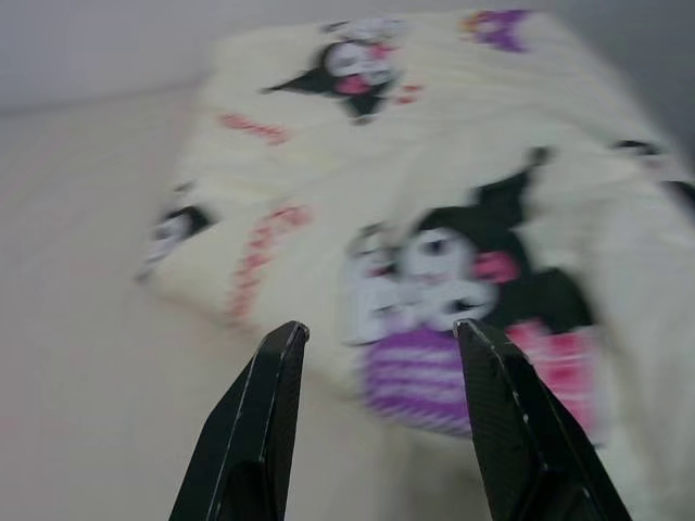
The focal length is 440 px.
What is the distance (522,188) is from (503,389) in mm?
365

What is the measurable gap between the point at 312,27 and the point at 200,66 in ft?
0.766

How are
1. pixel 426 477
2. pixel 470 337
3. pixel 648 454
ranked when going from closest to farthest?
pixel 470 337
pixel 648 454
pixel 426 477

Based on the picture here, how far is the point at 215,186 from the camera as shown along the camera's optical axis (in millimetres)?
570

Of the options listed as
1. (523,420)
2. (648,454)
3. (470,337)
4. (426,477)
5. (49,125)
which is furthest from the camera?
(49,125)

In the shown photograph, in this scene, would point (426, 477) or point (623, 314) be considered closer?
point (623, 314)

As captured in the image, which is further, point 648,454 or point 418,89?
point 418,89

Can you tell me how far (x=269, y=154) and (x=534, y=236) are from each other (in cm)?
37.0

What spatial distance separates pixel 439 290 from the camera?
0.368m

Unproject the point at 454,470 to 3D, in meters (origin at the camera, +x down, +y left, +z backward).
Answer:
(0.175, -0.085, -0.372)

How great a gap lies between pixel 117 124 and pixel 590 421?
876 mm

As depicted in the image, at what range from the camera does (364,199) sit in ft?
1.477

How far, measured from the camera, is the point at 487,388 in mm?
93

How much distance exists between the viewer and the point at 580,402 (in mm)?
297

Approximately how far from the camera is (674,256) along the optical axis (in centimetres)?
29.8

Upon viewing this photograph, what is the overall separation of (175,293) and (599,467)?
1.538 ft

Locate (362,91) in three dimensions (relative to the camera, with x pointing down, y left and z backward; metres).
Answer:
(-0.254, -0.015, -0.663)

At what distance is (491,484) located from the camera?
8.7 centimetres

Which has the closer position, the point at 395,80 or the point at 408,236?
the point at 408,236

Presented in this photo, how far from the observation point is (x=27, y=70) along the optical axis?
84.1cm

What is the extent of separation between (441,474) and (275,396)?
34.4cm

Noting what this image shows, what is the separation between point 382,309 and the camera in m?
0.369

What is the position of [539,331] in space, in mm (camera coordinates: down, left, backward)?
(52, -138, -329)
